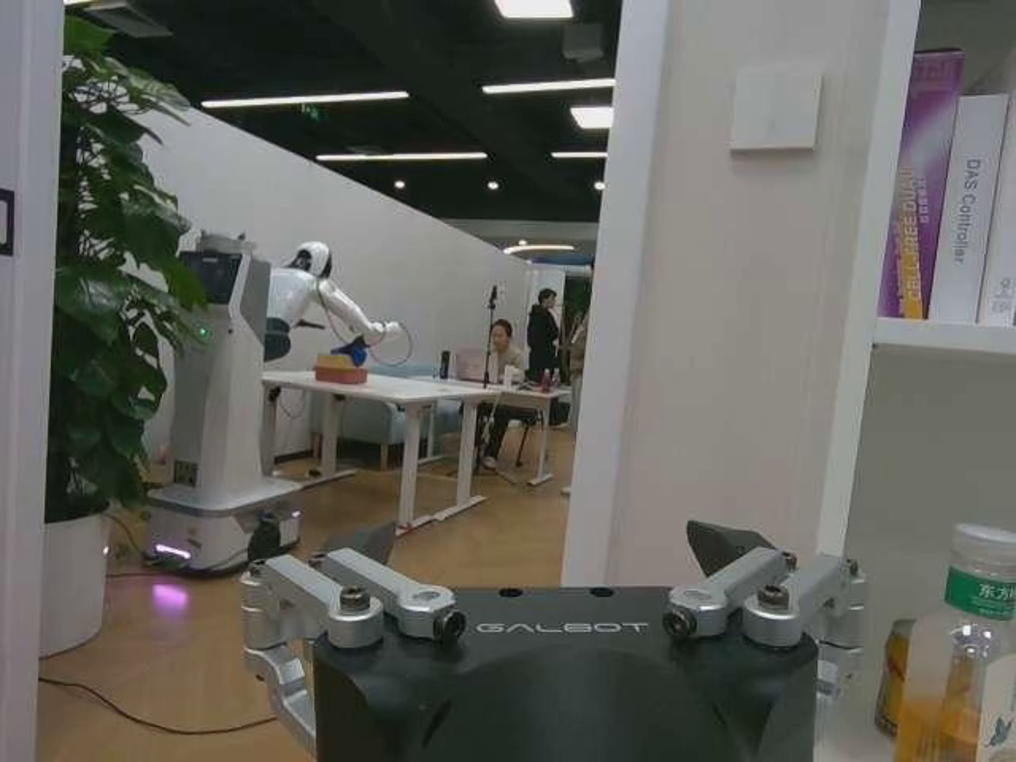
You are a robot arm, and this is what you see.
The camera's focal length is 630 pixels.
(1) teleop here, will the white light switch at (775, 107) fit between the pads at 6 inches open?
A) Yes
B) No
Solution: A
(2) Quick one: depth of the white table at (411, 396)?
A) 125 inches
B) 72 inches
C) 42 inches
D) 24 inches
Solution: A
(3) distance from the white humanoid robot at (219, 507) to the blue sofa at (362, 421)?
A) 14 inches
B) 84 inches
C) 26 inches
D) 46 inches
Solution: B
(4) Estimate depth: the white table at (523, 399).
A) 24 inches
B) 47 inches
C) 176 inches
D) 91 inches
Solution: C
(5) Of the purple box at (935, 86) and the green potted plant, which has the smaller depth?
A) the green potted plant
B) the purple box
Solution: B
